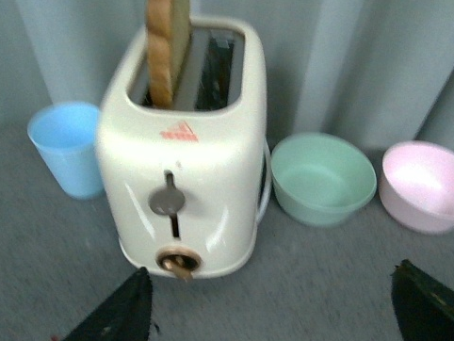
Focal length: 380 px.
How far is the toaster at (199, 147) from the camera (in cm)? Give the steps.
Real size ≈ 12.4 cm
Edge pixels: (96, 152), (266, 144)
Apparent size = √((266 − 96)² + (152 − 144)²) = 170 px
Depth = focal length × real size ÷ apparent size = 380 × 12.4 ÷ 170 = 27.7 cm
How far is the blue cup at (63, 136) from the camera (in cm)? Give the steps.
Real size ≈ 10.2 cm
Edge pixels: (62, 103), (67, 193)
Apparent size = √((67 − 62)² + (193 − 103)²) = 90 px
Depth = focal length × real size ÷ apparent size = 380 × 10.2 ÷ 90 = 43.1 cm
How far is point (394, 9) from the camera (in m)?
0.410
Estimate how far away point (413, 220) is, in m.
0.423
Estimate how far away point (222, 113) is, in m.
0.280
